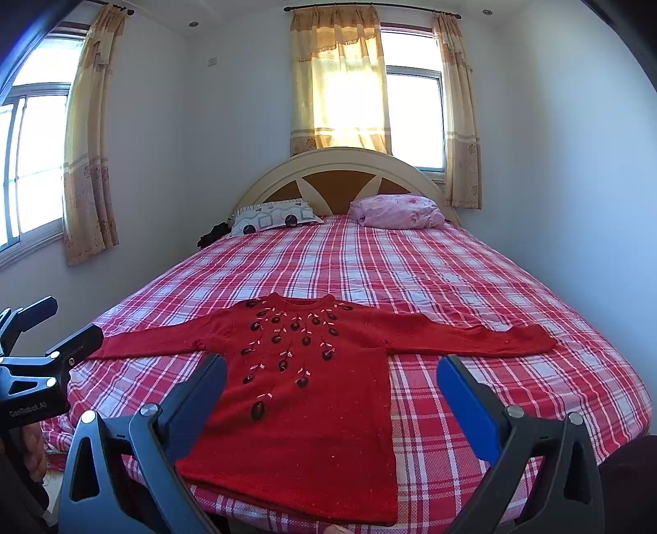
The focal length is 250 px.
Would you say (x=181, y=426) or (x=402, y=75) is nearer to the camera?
(x=181, y=426)

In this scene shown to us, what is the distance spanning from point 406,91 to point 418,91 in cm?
10.3

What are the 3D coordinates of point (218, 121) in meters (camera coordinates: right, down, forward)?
(-1.003, -1.436, 1.747)

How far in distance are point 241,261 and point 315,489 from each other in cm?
95.4

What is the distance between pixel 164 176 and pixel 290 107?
1.221 m

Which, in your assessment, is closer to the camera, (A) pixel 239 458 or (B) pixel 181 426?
(B) pixel 181 426

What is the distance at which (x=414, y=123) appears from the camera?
169.4 cm

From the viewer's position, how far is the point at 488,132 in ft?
5.000

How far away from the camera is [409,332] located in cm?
51.0

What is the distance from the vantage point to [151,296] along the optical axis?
0.722 meters

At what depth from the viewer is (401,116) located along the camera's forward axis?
1682mm

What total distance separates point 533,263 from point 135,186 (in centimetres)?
309.7

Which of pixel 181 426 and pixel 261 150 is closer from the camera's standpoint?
pixel 181 426

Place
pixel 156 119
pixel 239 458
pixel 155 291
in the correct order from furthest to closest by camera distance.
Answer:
pixel 156 119 > pixel 155 291 > pixel 239 458

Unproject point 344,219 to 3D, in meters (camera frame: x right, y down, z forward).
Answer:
(0.094, -0.435, 1.712)

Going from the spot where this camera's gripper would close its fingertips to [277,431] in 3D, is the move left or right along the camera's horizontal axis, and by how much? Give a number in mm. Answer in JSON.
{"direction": "left", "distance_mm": 75}

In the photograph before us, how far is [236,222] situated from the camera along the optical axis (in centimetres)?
152.7

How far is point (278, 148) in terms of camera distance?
6.015ft

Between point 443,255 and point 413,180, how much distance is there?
103.3 cm

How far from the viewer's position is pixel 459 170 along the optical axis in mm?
1641

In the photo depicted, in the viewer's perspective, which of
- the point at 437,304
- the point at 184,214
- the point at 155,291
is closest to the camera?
the point at 437,304

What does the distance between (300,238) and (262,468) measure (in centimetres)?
115.5

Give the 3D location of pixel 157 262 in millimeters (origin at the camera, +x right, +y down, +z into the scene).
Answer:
(-1416, -165, 1707)

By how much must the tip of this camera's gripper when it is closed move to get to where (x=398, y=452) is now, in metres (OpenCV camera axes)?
(0.084, 0.180, 0.133)

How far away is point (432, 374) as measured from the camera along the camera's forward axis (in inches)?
15.21

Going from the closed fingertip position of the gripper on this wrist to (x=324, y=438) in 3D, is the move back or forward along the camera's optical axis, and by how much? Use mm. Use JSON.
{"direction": "forward", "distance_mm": 159}

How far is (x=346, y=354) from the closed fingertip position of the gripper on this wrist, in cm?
33.8
